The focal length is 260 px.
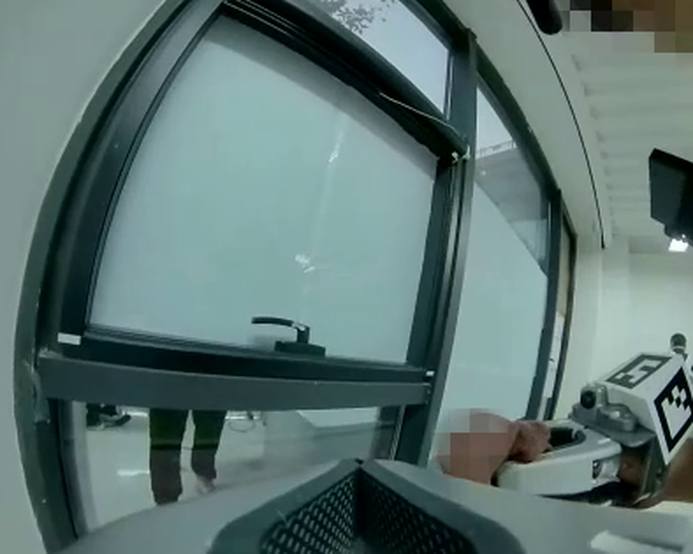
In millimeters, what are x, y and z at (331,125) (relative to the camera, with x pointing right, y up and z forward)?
(-40, 392, 665)

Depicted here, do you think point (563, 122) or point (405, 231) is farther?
point (563, 122)

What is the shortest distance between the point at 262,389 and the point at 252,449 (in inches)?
9.75

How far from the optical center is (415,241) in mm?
838

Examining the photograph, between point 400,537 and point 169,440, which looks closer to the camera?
point 400,537

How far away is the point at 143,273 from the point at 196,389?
223mm

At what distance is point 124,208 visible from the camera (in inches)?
15.65

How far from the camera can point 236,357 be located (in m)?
0.436

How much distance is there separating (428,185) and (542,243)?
4.915ft

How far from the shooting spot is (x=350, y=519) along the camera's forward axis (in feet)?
0.250

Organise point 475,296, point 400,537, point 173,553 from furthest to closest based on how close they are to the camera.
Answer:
point 475,296
point 400,537
point 173,553

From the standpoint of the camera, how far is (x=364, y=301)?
699mm

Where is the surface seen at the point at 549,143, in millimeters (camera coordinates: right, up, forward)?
(1439, 1044, 1607)

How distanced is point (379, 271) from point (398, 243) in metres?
0.118

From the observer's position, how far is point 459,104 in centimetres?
96.0

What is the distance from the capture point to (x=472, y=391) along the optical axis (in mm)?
1037

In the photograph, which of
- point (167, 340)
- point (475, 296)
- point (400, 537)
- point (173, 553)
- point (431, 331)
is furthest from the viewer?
point (475, 296)

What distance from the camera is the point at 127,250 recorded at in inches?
15.64

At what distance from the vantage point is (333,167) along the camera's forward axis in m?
0.664

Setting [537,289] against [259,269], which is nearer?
[259,269]

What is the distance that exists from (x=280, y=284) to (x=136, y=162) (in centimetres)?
36.7

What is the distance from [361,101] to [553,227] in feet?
6.853

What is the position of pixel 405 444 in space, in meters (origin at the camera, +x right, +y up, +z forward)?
(0.196, -0.551, 0.753)
